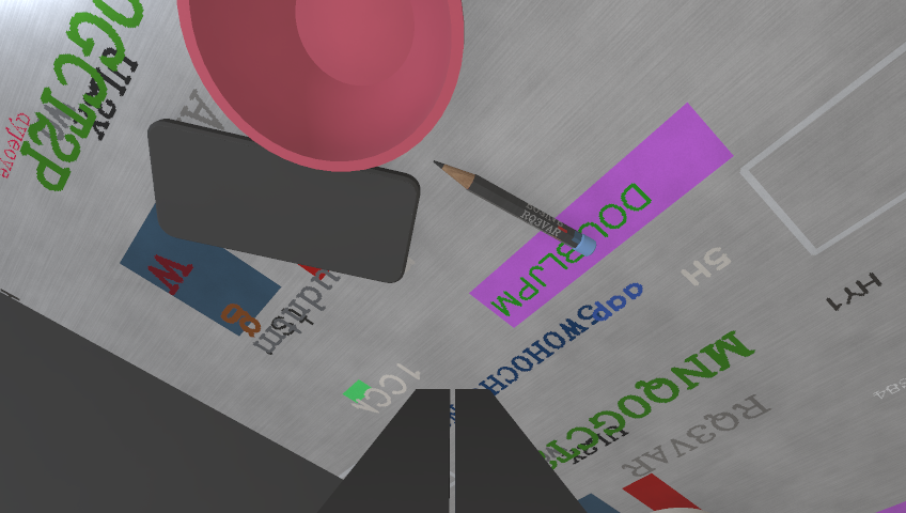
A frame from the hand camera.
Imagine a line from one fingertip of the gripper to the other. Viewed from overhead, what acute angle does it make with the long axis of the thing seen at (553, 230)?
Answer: Approximately 29°
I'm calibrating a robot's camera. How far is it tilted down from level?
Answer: Approximately 59°
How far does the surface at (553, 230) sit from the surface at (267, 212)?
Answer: Approximately 15.8 cm
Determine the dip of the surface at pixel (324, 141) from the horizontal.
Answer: Approximately 79°
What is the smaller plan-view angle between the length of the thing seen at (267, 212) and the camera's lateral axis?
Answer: Approximately 12°
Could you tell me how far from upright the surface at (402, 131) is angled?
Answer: Approximately 7°
